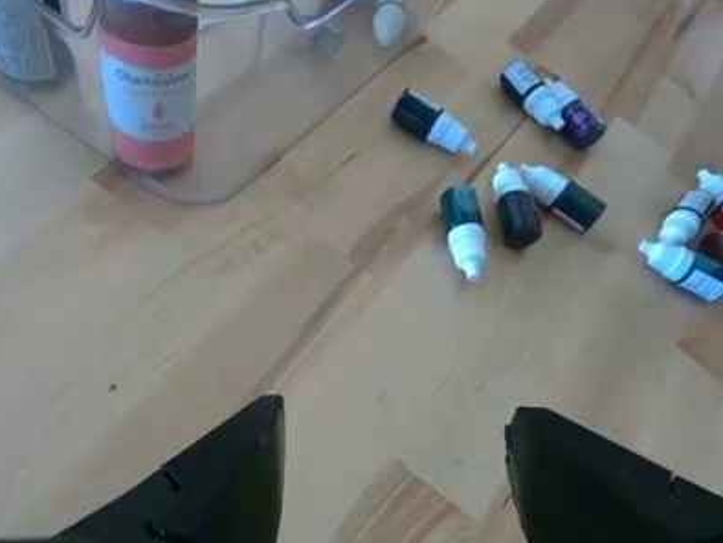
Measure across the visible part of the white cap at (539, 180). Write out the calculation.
Physical size ≈ 2.4 cm
Endpoints: (520, 168), (558, 193)
Size in the image = sqrt((558 - 520)^2 + (193 - 168)^2) = 45 px
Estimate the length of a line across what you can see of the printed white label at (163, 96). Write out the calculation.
Physical size ≈ 3.5 cm
Endpoints: (105, 96), (195, 96)
Size in the image = 195 - 105 = 90 px
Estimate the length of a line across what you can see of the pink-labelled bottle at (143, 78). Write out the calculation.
Physical size ≈ 3.4 cm
Endpoints: (103, 78), (195, 78)
Size in the image = 195 - 103 = 92 px
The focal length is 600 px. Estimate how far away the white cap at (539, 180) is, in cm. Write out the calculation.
Depth = focal length * physical size / size in the image = 600 * 2.4 / 45 = 32.0 cm
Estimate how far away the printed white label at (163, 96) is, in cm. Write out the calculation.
Depth = focal length * physical size / size in the image = 600 * 3.5 / 90 = 23.3 cm
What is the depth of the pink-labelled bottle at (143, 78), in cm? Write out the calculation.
Depth = focal length * physical size / size in the image = 600 * 3.4 / 92 = 22.2 cm
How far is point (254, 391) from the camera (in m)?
0.23
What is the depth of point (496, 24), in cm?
39.3
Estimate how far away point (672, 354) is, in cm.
29.3
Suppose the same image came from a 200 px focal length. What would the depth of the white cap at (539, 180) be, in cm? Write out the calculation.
Depth = focal length * physical size / size in the image = 200 * 2.4 / 45 = 10.7 cm
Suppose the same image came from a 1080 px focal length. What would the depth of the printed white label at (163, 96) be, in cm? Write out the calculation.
Depth = focal length * physical size / size in the image = 1080 * 3.5 / 90 = 42.0 cm
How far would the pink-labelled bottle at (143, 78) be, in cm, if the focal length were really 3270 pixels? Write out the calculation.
Depth = focal length * physical size / size in the image = 3270 * 3.4 / 92 = 120.8 cm
